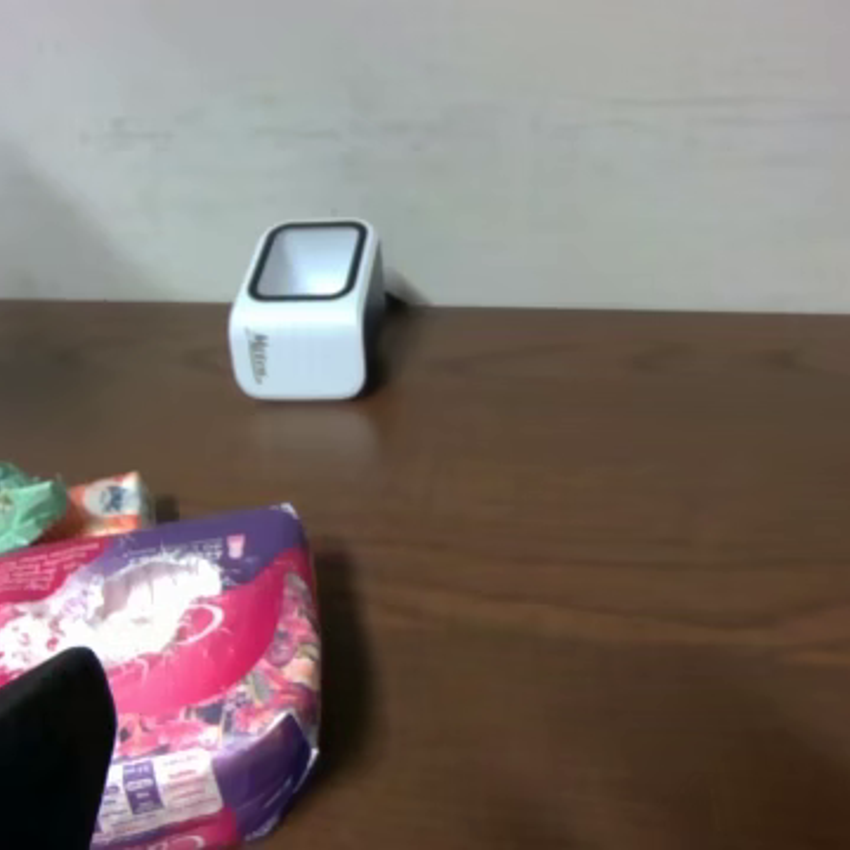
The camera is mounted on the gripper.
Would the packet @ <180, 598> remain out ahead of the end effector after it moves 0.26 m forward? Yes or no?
No
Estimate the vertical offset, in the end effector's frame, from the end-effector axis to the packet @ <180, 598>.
Down: 0.094 m
